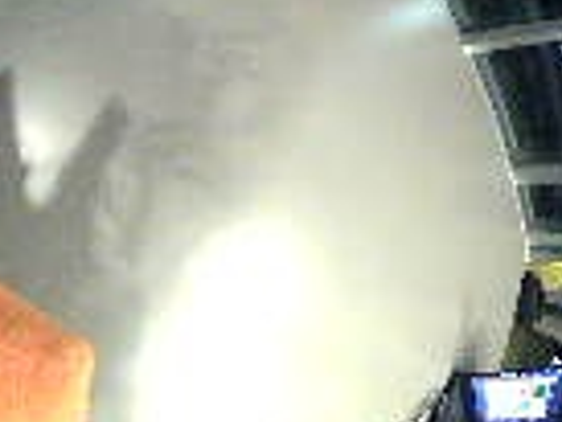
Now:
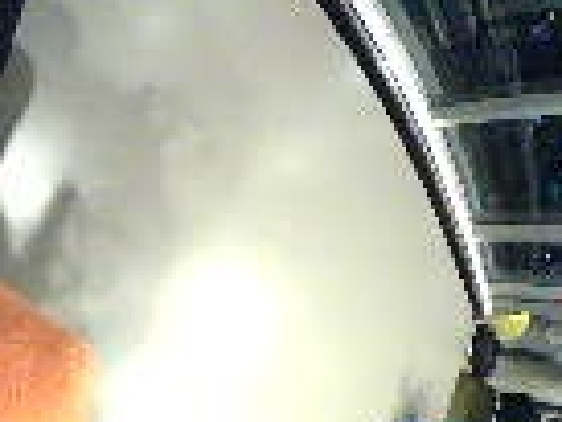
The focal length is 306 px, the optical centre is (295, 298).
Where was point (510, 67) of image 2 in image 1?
[535, 4]
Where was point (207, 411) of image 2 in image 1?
[173, 319]
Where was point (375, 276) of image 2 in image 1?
[431, 156]
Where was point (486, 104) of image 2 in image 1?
[514, 30]
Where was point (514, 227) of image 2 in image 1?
[552, 168]
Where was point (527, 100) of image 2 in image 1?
[555, 25]
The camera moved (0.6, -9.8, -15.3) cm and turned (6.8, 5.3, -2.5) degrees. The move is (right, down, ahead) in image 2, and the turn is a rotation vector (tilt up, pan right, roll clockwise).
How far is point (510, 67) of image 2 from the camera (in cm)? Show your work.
In image 1: (535, 4)
Lens distortion: too large to triangulate
Estimated depth ≈ 217.9 cm
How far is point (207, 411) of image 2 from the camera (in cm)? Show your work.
In image 1: (173, 319)
Lens distortion: too large to triangulate
Estimated depth ≈ 32.8 cm
